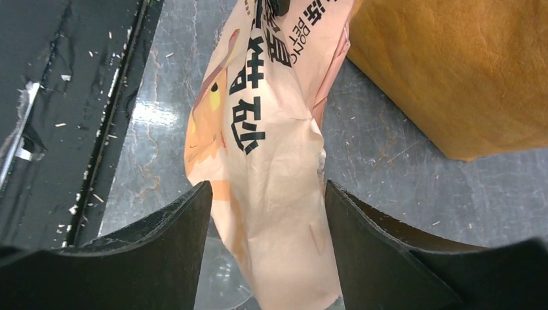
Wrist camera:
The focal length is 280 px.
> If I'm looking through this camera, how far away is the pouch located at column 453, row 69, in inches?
8.6
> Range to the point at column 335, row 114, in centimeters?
35.4
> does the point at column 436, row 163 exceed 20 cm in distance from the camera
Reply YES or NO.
YES
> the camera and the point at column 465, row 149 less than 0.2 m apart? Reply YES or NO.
NO
